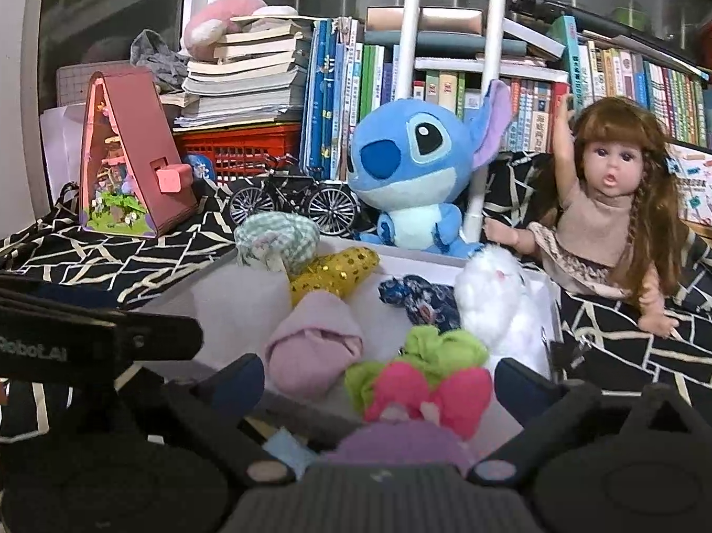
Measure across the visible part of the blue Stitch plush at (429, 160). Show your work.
True size ~ 13.6 cm
Edge pixels: (351, 148), (476, 168)
Size in pixels = sqrt((476 - 351)**2 + (168 - 148)**2) = 127 px
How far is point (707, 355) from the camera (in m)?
0.286
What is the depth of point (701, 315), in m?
0.351
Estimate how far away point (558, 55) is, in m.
0.421
